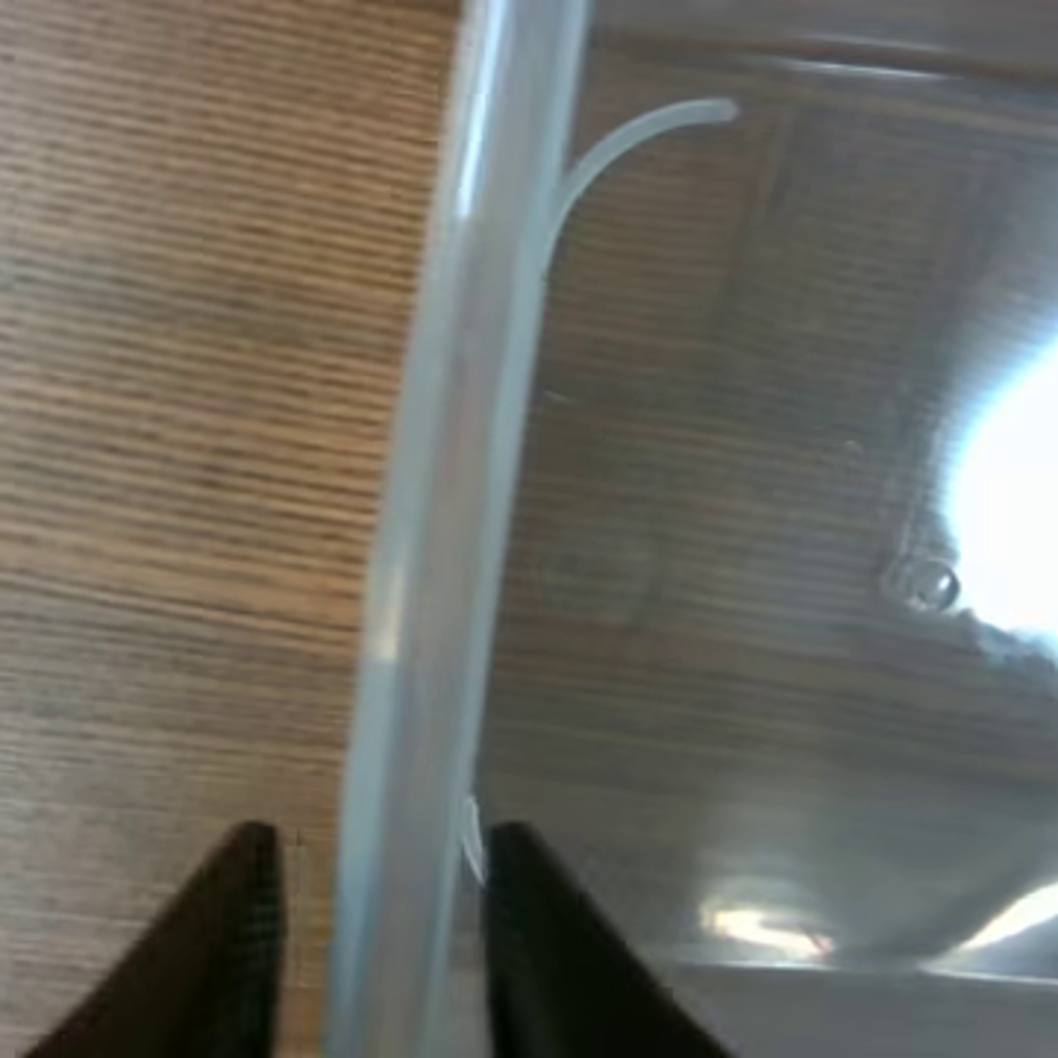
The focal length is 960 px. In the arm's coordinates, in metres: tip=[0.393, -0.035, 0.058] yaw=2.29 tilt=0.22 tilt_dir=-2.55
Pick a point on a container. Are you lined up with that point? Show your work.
Container: pixel (850, 562)
Spot straight below the gripper: (378, 629)
Gap right in the image ≈ 0.082 m
Gap up in the image ≈ 0.012 m
Image right, in the arm's axes = (cos(yaw), sin(yaw)) = (cos(2.29), sin(2.29)) = (-0.659, 0.752)
Image up, in the arm's axes = (-sin(yaw), cos(yaw)) = (-0.752, -0.659)
Move = gap right × image right + gap up × image up = 0.082 × (-0.659, 0.752) + 0.012 × (-0.752, -0.659) = (-0.063, 0.054) m
New position = tip + move = (0.393, -0.035) + (-0.063, 0.054) = (0.330, 0.019) m
Length of the move = √((-0.063)² + 0.054²) = 0.083 m
Lined up (within 0.02 m)? 0.083 ≥ 0.02, so no
